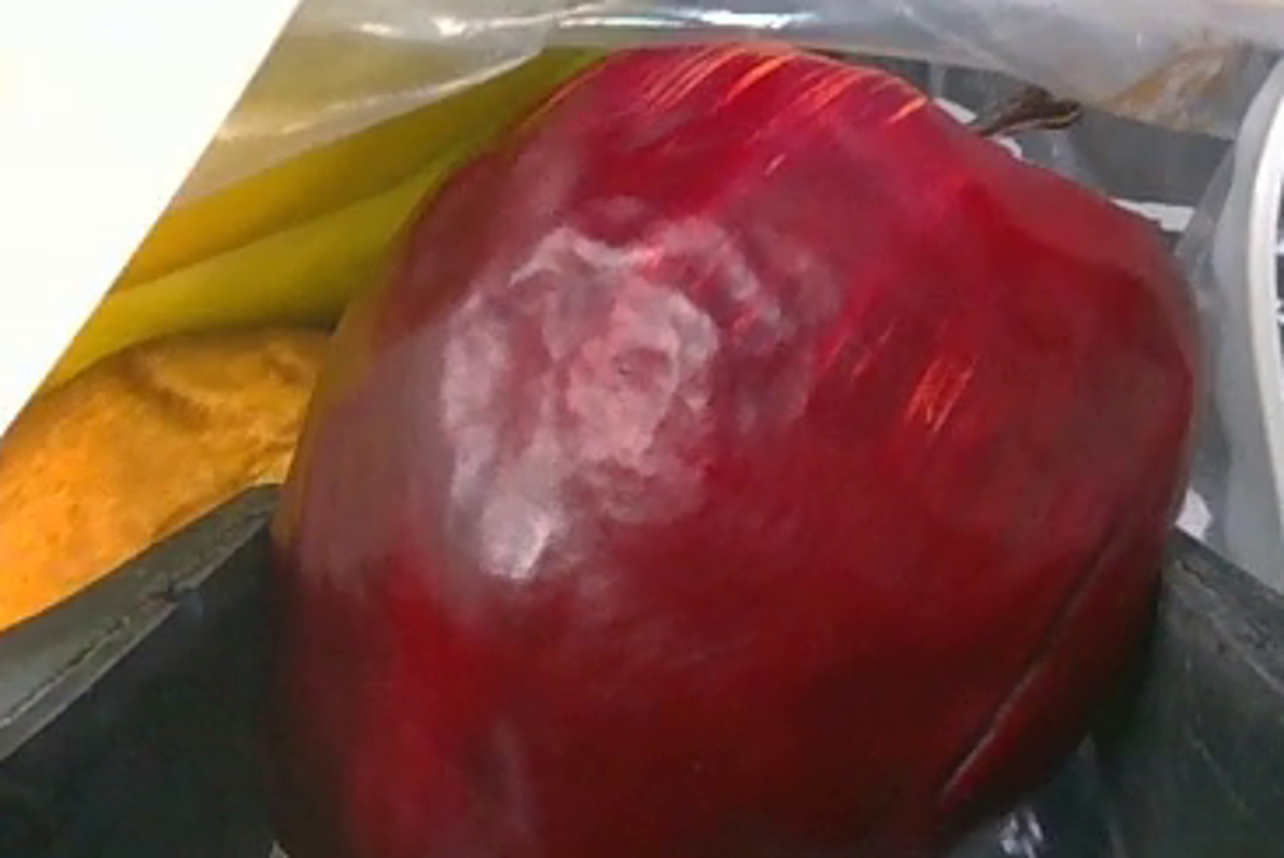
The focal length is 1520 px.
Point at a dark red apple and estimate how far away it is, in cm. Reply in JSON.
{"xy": [739, 467], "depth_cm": 10.3}
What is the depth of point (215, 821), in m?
0.117
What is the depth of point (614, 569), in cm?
10.3
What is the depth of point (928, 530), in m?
0.105
